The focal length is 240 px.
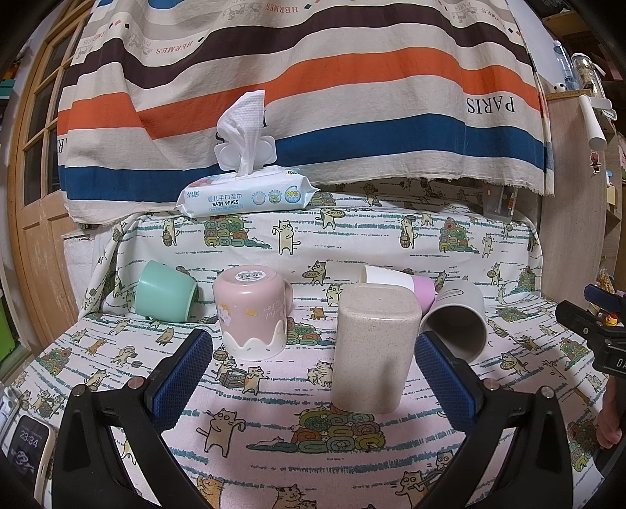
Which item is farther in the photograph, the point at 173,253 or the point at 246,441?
the point at 173,253

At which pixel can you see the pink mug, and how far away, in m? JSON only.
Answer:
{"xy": [252, 311], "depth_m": 0.236}

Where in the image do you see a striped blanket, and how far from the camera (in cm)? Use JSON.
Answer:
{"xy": [313, 78], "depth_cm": 33.1}

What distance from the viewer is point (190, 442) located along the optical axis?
0.137 m

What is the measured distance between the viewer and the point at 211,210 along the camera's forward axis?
13.11 inches

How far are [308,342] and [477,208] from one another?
1.631 ft

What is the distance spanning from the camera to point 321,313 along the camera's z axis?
1.172 feet

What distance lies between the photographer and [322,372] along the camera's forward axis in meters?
0.237

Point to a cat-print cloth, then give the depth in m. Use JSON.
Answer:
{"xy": [352, 243], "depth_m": 0.363}

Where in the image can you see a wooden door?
(35, 157)

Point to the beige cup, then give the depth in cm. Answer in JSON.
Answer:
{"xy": [374, 349], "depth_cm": 16.1}

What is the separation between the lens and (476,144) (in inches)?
14.18

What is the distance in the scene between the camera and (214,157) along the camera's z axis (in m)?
0.384

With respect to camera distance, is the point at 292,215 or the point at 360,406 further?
the point at 292,215

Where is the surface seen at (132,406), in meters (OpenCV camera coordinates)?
(-0.058, 0.047, 0.051)

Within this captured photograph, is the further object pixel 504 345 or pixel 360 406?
pixel 504 345

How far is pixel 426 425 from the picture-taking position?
0.157m

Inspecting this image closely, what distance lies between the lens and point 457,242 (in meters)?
0.380

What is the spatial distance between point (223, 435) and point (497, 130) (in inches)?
23.94

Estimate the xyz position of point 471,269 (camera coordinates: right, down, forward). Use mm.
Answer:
(320, 17, 406)

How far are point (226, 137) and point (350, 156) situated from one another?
0.214 meters

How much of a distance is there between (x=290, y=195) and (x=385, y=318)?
0.246m
